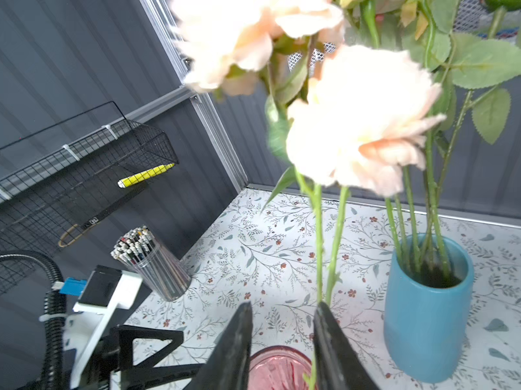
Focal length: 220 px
To set a cup down as far from the teal opaque vase at [426, 313] as possible, which side of the image should it go on, right or left?

left

Suppose the gripper picks items starting from the bottom of the frame and working up. Which of the peach rose at [359, 127] or the stem at [417, 264] does it pick first?

the stem

From the camera's view, to sweep the stem at [417, 264] away from the gripper, do you sweep to the right?

yes

To push the teal opaque vase at [426, 313] off the nearer of the photo's left and right edges, which side of it do I poke, right or left?

left

